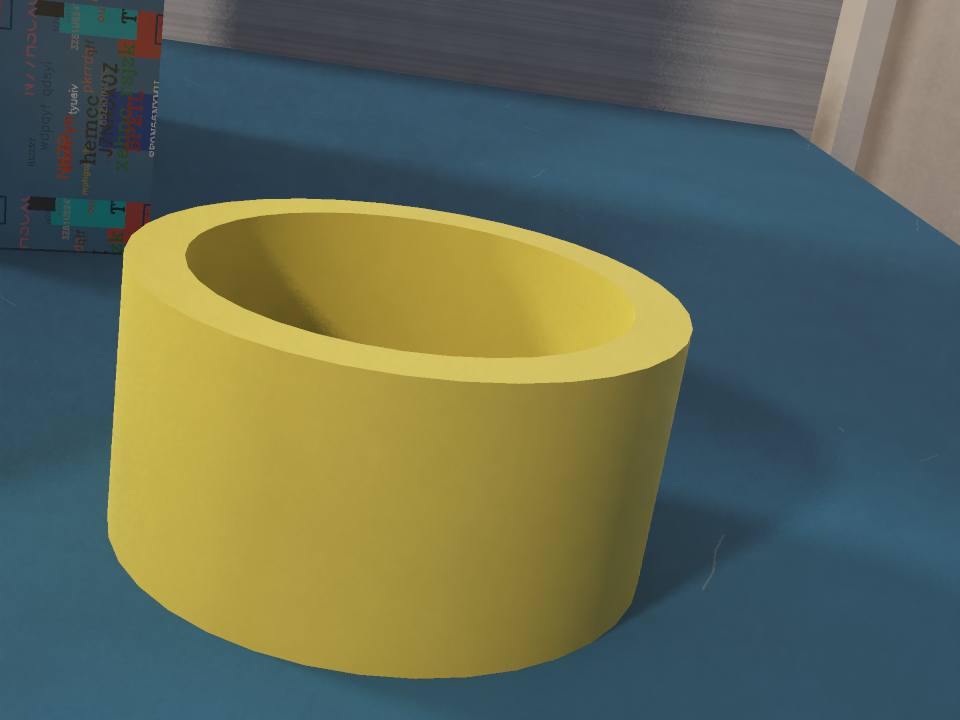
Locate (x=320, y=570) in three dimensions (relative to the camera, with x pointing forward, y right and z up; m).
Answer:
(0.194, -0.023, -0.030)

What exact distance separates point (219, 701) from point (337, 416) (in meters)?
0.043

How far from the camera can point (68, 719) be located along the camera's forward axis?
180 mm

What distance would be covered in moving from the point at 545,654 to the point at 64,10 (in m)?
0.222

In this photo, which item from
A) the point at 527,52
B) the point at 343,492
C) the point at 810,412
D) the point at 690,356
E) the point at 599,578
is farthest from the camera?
the point at 527,52

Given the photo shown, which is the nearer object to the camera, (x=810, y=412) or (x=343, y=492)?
(x=343, y=492)

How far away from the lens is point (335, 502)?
19.0 cm

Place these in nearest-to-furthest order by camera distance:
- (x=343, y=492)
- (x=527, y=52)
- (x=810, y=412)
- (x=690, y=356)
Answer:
(x=343, y=492)
(x=810, y=412)
(x=690, y=356)
(x=527, y=52)

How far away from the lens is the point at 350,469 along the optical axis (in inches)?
7.42

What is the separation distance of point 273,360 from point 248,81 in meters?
0.499

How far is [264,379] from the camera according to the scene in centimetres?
18.7

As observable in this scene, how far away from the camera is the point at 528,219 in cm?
48.0

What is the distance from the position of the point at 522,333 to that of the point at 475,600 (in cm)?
7.7

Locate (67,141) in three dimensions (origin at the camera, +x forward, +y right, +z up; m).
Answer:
(0.354, -0.109, 0.058)

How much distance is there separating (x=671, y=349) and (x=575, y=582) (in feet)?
0.129

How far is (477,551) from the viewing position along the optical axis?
195 millimetres

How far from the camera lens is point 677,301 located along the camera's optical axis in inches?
9.33

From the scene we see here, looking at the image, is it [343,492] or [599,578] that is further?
[599,578]

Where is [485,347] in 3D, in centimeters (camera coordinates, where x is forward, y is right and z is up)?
(26.9, 0.1, 0.2)

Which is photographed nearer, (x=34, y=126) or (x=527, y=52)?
(x=34, y=126)

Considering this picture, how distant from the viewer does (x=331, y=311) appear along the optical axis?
0.874 ft

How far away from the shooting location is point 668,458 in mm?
294

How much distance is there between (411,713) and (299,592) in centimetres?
2.4
